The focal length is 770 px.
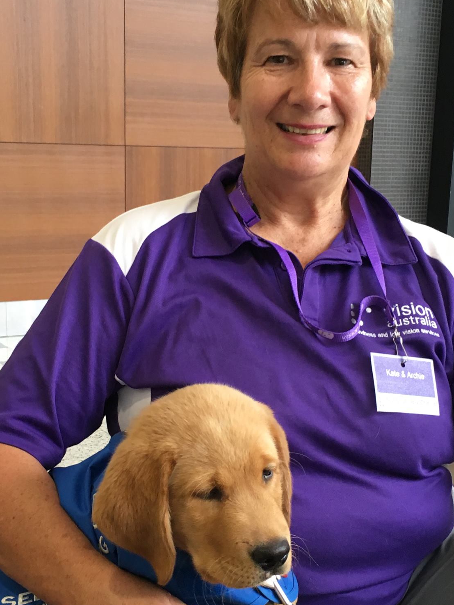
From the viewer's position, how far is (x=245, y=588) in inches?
41.7

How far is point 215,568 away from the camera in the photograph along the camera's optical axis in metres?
0.99

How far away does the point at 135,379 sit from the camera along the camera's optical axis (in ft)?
4.17

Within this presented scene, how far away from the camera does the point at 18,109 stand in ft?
16.4

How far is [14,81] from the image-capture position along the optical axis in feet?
16.3

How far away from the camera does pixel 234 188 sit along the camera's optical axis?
157 cm

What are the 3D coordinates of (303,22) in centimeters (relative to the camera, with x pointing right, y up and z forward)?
(13, 49, 139)

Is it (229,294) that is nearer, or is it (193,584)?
(193,584)

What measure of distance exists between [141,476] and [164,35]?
483 cm

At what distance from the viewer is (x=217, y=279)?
1347 millimetres

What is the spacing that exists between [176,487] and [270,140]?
0.69m

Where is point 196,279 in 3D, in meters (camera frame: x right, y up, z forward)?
(-0.05, 0.04, 1.35)

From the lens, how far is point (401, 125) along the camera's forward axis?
16.7 feet

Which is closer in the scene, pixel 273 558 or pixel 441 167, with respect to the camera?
pixel 273 558

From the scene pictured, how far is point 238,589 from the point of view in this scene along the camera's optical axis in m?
1.06

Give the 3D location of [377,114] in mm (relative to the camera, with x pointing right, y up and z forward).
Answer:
(940, 1172, 4955)

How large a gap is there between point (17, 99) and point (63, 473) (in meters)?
4.21

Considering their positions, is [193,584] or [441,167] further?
[441,167]

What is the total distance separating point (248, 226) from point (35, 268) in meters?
4.00

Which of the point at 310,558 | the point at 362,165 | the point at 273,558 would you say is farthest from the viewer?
the point at 362,165

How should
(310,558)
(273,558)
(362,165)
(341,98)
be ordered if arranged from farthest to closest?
1. (362,165)
2. (341,98)
3. (310,558)
4. (273,558)

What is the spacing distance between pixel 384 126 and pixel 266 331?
4049 mm

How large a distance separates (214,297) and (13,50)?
4.14 metres
